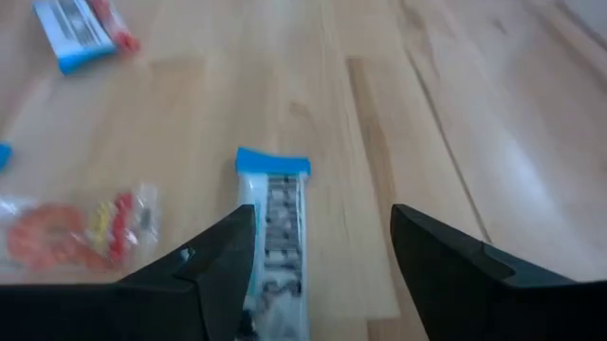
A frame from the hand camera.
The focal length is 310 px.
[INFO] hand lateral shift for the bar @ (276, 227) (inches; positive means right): -0.8
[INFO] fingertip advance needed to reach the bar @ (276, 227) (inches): 0.4
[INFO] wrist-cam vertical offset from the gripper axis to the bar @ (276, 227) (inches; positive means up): -0.4
